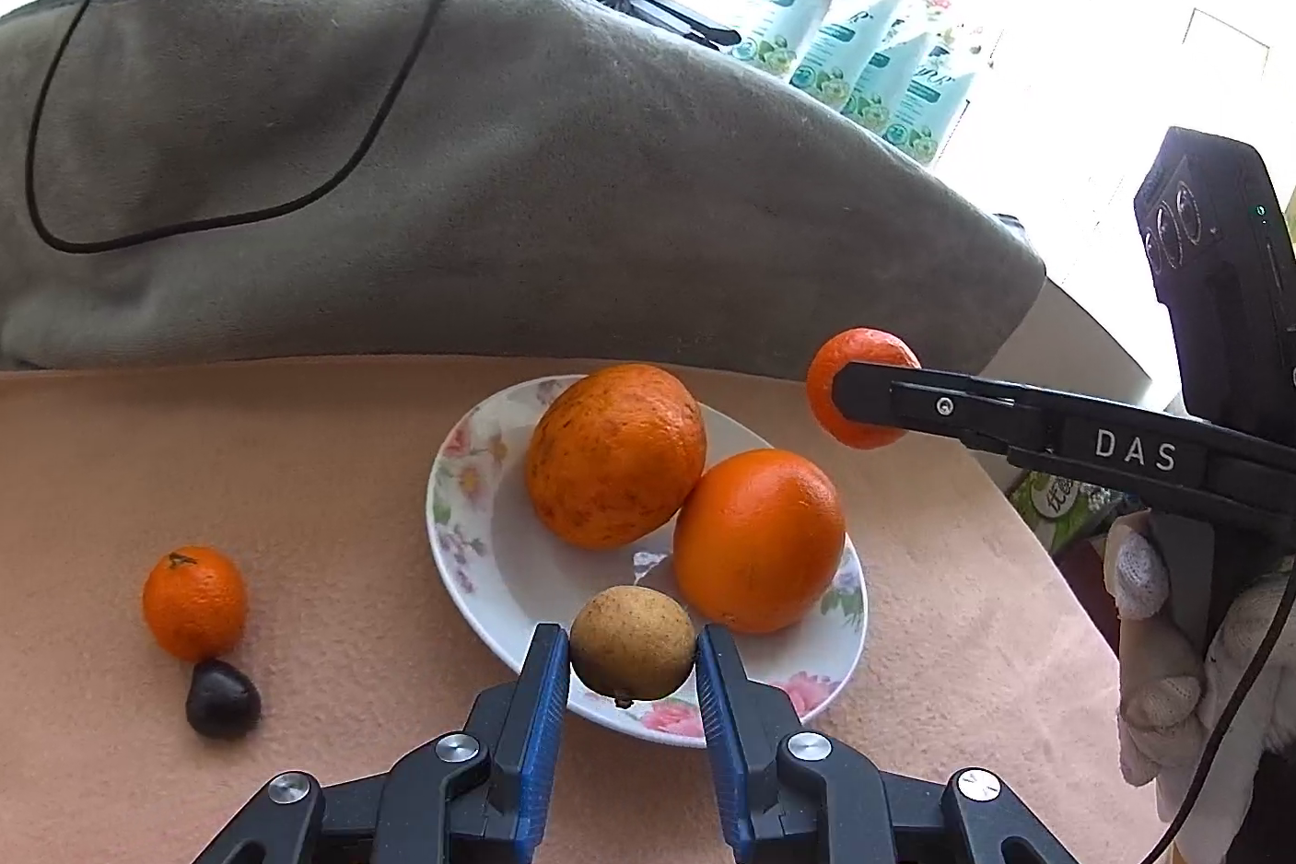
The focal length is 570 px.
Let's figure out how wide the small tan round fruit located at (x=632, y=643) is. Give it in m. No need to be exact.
0.03 m.
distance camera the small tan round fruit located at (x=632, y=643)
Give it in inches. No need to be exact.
4 in.
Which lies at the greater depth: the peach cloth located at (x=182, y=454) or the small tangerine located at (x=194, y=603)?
The peach cloth.
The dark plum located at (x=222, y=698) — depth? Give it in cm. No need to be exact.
12 cm.
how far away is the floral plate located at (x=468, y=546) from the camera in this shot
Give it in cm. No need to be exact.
18 cm.
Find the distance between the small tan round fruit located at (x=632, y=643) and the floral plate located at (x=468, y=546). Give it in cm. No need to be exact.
9 cm.
